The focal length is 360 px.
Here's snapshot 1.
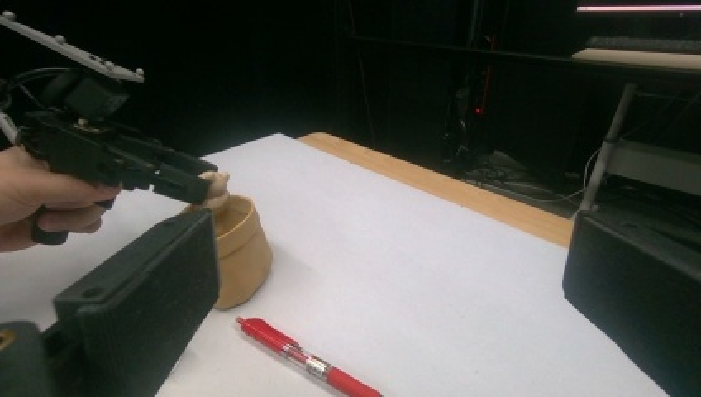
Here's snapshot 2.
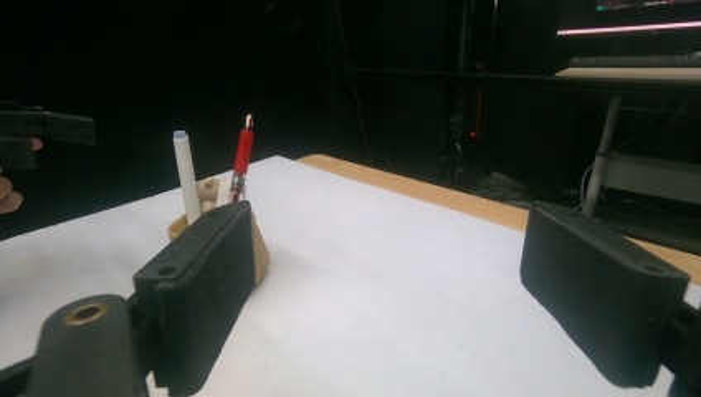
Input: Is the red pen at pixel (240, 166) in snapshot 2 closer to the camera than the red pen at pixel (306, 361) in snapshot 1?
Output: No.
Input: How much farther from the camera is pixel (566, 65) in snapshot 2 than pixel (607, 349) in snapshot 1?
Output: 140.5 cm.
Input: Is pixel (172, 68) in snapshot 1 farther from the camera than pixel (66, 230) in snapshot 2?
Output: Yes.
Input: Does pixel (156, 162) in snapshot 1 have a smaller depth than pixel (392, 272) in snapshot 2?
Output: Yes.
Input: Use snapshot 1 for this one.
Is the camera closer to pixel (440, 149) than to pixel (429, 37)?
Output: No.
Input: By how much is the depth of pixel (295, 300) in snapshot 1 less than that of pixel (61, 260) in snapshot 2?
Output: 9.1 cm.
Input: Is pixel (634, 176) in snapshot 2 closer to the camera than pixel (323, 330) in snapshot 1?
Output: No.
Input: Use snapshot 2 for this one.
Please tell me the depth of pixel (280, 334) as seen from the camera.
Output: 29.7 cm.
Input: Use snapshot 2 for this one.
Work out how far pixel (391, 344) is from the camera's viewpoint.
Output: 28.2 cm.
